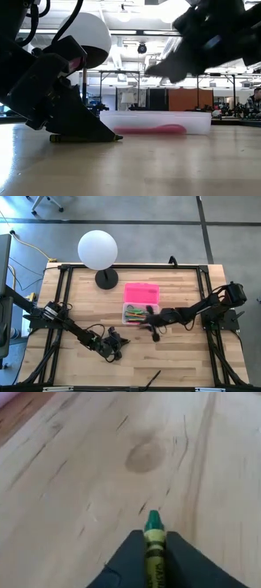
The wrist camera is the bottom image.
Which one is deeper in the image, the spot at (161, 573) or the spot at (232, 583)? Of the two, the spot at (232, 583) and the spot at (161, 573), the farther is the spot at (161, 573).
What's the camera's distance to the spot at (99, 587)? The distance between the lens and the spot at (99, 587) is 6.5 cm.
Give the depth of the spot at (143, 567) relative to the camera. The spot at (143, 567) sits 7.9 cm from the camera.
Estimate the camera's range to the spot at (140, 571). The spot at (140, 571) sits 7.4 cm from the camera.
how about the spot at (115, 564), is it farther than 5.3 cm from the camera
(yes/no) Yes
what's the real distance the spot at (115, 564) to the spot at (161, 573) As the crow flies, the spot at (115, 564) to the spot at (161, 573) is 2.2 cm.
